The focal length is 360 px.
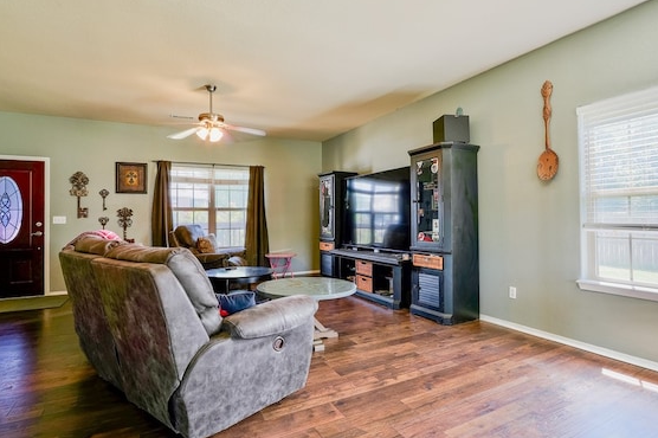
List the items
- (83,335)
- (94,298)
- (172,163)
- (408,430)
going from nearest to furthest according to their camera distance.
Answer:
(408,430) → (94,298) → (83,335) → (172,163)

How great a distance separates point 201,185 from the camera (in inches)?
257

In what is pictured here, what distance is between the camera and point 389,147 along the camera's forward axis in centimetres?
536

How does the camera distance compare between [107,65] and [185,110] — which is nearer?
[107,65]

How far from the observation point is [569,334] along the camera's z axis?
3011 mm

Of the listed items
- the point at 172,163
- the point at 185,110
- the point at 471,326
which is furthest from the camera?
the point at 172,163

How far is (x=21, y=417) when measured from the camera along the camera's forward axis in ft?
7.02

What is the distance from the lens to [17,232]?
539 cm

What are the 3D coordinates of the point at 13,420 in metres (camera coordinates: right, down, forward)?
(-1.76, 1.13, 2.10)

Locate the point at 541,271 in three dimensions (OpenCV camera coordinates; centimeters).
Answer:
(201, 50, 326)

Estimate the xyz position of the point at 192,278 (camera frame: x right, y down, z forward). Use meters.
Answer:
(-0.67, 0.30, 1.81)

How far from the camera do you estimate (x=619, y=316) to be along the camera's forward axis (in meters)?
2.68

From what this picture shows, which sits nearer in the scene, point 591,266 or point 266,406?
point 266,406

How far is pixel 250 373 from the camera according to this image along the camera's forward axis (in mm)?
1982

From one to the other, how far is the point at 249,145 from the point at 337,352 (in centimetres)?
481

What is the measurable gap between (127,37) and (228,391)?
2.97m

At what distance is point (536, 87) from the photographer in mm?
3284

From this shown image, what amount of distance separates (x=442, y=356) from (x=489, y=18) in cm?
272

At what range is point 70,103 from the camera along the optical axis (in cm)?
494

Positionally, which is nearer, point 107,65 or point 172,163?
point 107,65

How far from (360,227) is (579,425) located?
3.86 m

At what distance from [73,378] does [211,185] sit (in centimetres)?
431

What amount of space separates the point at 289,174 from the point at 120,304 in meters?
5.43
